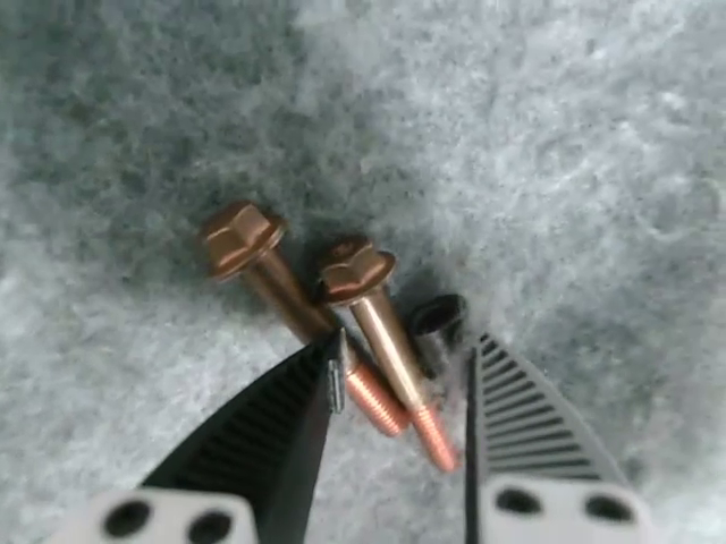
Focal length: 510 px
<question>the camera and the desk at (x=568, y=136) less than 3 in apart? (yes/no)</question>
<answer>No.</answer>
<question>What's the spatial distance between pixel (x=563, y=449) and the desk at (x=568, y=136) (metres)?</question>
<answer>Approximately 0.087 m.</answer>
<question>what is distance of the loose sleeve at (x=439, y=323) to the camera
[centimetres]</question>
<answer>Approximately 13.2 cm.</answer>
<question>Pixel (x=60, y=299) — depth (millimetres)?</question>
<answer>Approximately 112 mm.</answer>
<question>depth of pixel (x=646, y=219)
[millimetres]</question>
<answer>Approximately 150 mm.</answer>
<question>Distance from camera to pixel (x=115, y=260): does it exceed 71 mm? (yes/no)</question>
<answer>Yes.</answer>
